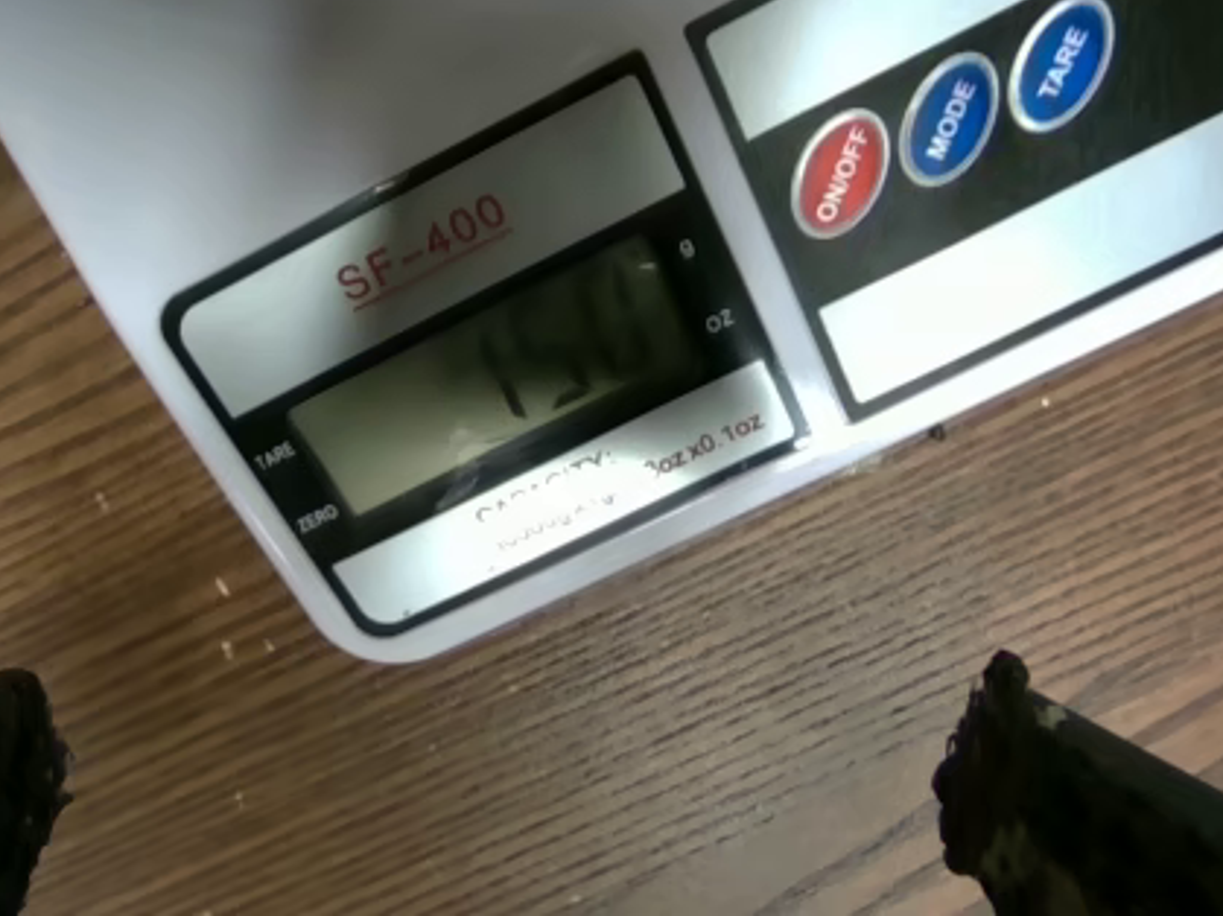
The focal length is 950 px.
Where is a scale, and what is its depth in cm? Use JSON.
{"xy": [593, 182], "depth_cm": 11.5}
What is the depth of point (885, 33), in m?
0.111
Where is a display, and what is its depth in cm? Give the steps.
Pixel: (582, 342)
Opposite edges: (319, 458), (675, 304)
Span in pixels = √((675 − 319)² + (458 − 304)²) = 388 px
Real span ≈ 5.1 cm
Distance = focal length × real span ÷ span in pixels = 950 × 5.1 ÷ 388 = 12.5 cm
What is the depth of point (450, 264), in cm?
11.8
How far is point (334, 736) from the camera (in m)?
0.155
